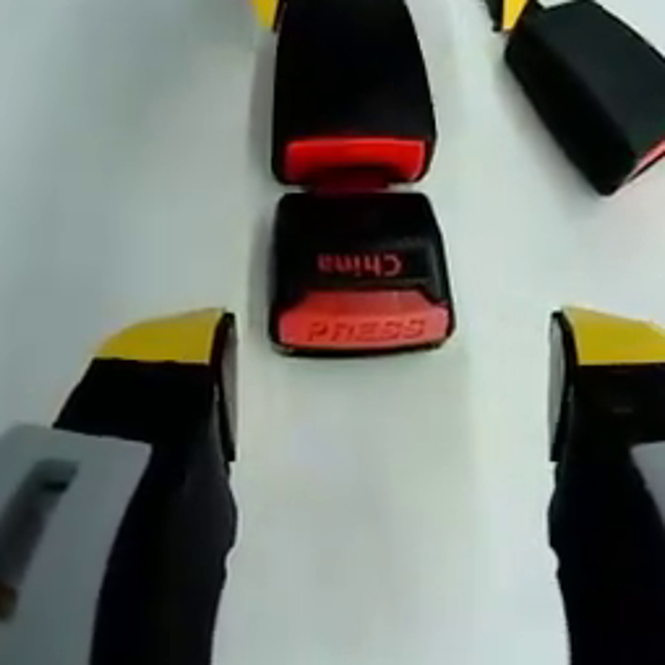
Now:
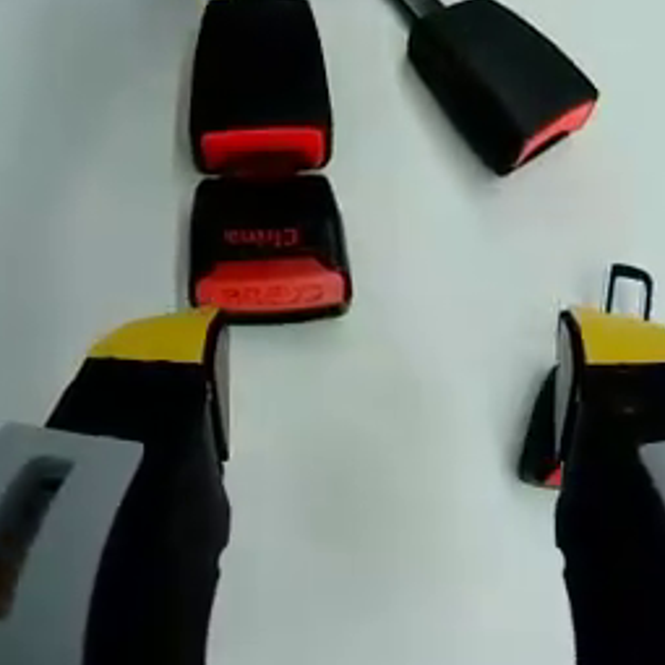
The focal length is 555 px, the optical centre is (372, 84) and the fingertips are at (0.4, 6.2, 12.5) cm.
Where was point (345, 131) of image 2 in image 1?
[444, 139]
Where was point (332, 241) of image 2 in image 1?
[435, 269]
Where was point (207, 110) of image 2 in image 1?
[290, 115]
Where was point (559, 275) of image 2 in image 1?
[658, 301]
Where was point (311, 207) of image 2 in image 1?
[412, 231]
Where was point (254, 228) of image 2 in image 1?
[350, 254]
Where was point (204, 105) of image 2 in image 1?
[287, 109]
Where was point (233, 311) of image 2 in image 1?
[320, 346]
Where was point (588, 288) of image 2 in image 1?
out of view
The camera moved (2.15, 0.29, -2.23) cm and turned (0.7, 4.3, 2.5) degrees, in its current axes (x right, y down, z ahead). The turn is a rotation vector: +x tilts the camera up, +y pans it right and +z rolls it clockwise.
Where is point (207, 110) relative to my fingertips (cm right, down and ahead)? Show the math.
Same point in image 1: (290, 115)
Lens distortion: too large to triangulate
Estimated depth ≈ 18.4 cm
Right of the camera ≈ -5.7 cm
Down from the camera ≈ 0.9 cm
From the fingertips = (right, down, depth) - fingertips = (-5.7, 0.9, 18.4) - (0.4, 6.2, 12.5) = (-6.1, -5.3, 5.9) cm
Is that point where the fingertips would close? no
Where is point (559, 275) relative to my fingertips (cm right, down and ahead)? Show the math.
Same point in image 1: (658, 301)
Lens distortion: too large to triangulate
Estimated depth ≈ 20.1 cm
Right of the camera ≈ 7.4 cm
Down from the camera ≈ 7.5 cm
From the fingertips = (right, down, depth) - fingertips = (7.4, 7.5, 20.1) - (0.4, 6.2, 12.5) = (7.0, 1.3, 7.6) cm
Is that point where the fingertips would close? no
